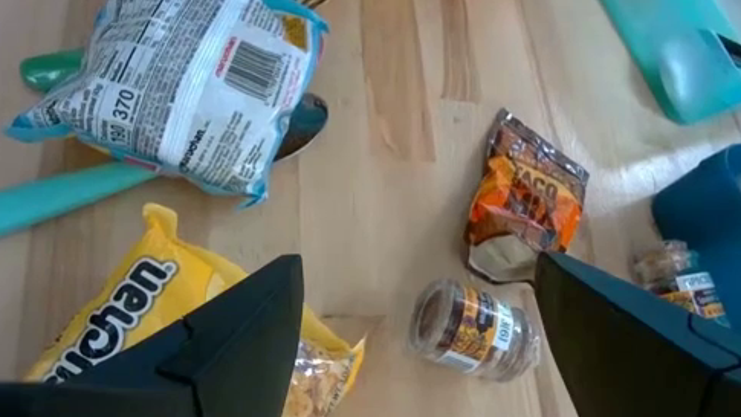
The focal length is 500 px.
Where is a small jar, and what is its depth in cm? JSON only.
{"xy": [475, 329], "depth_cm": 23.5}
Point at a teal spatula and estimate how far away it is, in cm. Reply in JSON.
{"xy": [35, 206], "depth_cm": 21.6}
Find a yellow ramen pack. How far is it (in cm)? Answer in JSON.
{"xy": [127, 304], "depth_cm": 18.4}
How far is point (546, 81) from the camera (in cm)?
37.7
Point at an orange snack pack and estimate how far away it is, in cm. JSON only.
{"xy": [524, 191], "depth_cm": 30.4}
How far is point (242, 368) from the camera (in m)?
0.071
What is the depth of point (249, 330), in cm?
7.3
